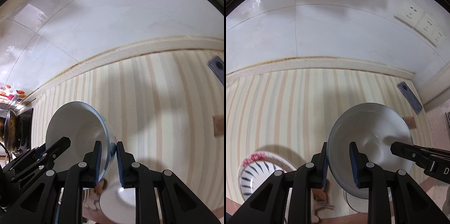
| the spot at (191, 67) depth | 195 millimetres |
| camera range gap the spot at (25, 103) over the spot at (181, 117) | 384 millimetres |
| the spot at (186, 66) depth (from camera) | 200 millimetres |
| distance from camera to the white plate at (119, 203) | 206 millimetres |
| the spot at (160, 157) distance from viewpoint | 197 millimetres |
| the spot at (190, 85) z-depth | 193 millimetres |
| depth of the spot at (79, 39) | 219 millimetres |
